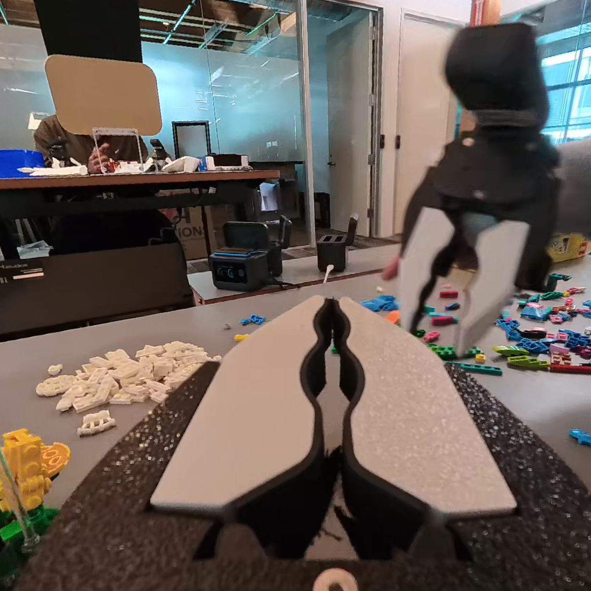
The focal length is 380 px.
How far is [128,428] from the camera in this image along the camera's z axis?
0.270 metres

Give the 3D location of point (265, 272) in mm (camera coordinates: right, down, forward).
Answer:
(-39, -29, 578)

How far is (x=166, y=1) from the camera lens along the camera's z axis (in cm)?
355.1

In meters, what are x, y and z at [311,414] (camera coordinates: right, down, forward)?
(0.004, 0.026, 0.079)

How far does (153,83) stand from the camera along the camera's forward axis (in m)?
1.554

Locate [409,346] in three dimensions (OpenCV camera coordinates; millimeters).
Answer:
(31, 14, 98)

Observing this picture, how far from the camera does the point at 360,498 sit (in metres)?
0.068

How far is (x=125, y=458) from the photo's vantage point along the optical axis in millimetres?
72

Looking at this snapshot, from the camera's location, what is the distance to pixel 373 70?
4.453 metres

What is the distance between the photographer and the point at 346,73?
4763 millimetres

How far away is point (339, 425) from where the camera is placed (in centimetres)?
25.4

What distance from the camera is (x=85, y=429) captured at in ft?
0.869

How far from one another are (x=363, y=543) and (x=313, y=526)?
2.6cm

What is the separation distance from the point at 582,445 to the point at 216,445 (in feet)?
0.826
